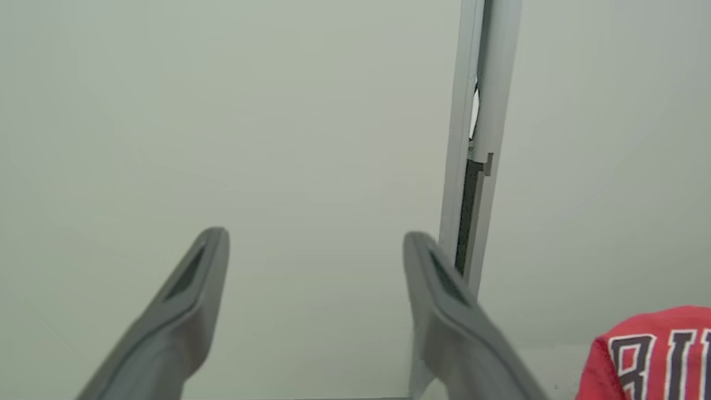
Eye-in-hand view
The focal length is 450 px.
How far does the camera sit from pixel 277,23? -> 0.567 metres
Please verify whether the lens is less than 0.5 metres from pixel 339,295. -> no
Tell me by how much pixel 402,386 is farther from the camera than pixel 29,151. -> 0.178 metres
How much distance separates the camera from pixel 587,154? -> 0.661 metres
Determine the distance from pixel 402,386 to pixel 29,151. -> 0.679 metres
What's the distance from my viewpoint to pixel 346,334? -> 0.706 metres
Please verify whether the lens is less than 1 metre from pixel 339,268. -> yes
